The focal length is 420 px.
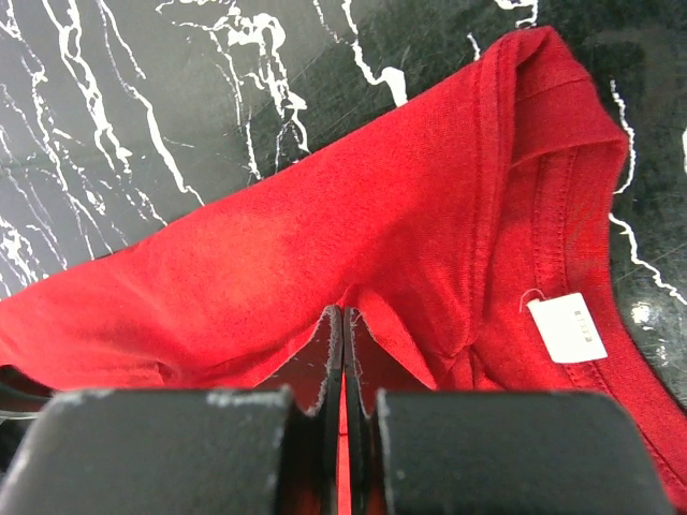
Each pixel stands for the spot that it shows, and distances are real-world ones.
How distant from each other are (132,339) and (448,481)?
0.34m

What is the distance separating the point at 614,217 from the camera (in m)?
0.14

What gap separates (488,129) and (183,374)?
0.852 ft

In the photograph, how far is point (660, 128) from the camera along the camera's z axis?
5.12 inches

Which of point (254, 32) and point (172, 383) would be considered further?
point (172, 383)

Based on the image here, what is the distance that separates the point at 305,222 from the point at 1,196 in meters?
0.33

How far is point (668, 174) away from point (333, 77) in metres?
0.13

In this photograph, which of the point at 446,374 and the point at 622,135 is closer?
the point at 622,135

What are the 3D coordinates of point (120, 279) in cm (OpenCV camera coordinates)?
(-15.3, 1.2, 28.1)

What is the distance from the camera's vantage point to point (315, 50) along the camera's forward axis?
0.18 m

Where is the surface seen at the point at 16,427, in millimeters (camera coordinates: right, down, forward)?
(-198, 99, 248)

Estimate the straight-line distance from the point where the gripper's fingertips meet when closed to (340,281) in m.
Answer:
0.05

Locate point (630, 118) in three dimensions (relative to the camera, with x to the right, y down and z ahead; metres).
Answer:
(0.090, -0.046, 0.133)

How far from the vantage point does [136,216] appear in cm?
27.5

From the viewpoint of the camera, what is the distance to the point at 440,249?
0.555ft

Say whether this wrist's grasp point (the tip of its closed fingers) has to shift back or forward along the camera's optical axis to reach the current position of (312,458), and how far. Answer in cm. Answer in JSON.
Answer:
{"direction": "back", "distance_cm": 9.8}

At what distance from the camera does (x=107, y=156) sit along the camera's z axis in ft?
0.87

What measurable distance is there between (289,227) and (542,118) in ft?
0.36

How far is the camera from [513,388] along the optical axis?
0.592 feet

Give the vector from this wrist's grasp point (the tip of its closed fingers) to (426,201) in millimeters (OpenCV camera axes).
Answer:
(31, -42, 9)

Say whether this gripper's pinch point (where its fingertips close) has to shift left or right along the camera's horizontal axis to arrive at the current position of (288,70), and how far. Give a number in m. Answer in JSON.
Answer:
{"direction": "left", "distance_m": 0.025}

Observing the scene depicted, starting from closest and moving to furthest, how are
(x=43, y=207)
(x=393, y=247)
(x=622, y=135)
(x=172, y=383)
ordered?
1. (x=622, y=135)
2. (x=393, y=247)
3. (x=172, y=383)
4. (x=43, y=207)

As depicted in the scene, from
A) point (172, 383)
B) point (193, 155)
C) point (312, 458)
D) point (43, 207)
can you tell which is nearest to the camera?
point (312, 458)

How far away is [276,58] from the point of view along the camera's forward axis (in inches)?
7.30

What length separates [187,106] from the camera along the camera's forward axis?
22.0cm

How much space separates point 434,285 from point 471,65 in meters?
0.09

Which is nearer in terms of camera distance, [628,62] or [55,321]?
[628,62]
